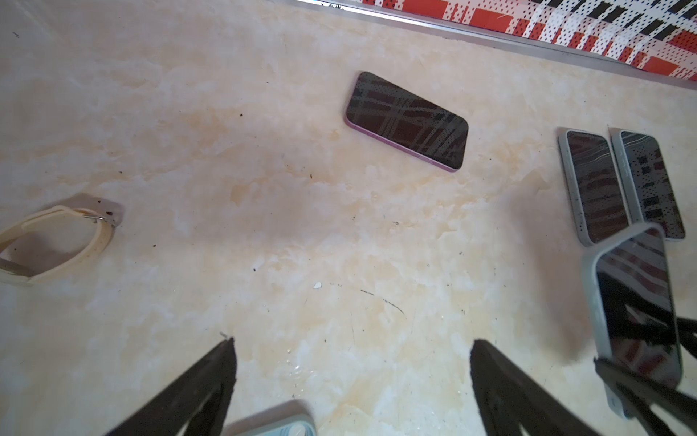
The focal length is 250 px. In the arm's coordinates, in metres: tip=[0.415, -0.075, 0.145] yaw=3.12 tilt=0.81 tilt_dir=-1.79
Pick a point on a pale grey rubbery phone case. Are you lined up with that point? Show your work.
Pale grey rubbery phone case: at (574, 194)
Spot straight below the gripper: (321, 326)
Offset right in the image ≈ 0.310 m
Offset up in the image ≈ 0.136 m
Image right, in the arm's axes = (cos(yaw), sin(yaw)) = (cos(3.12), sin(3.12)) = (-1.000, 0.022)
Image up, in the arm's axes = (-sin(yaw), cos(yaw)) = (-0.022, -1.000)
Move = offset right × image right + offset up × image up = 0.310 × (-1.000, 0.022) + 0.136 × (-0.022, -1.000) = (-0.313, -0.129) m
Target = tip + move = (0.415, -0.075) + (-0.313, -0.129) = (0.102, -0.204) m
Distance to move = √((-0.313)² + (-0.129)²) = 0.339 m
Lined up (within 0.02 m)? 0.339 ≥ 0.02, so no
